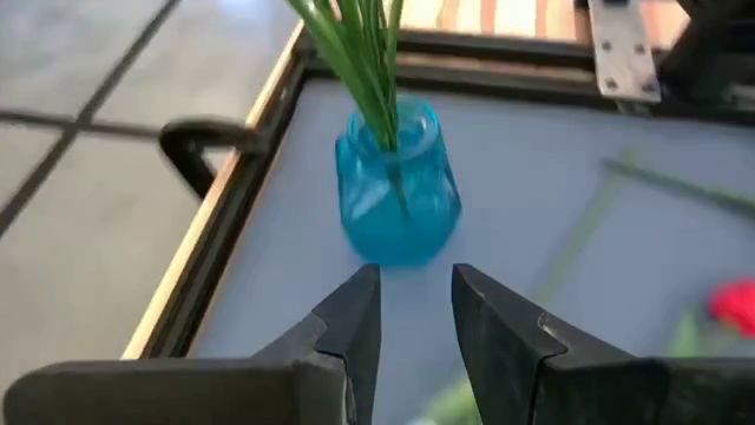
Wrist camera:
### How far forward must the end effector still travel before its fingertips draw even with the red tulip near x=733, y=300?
About 0.109 m

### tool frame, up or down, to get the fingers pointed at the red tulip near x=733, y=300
Down

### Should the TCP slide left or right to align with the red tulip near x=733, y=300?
Right

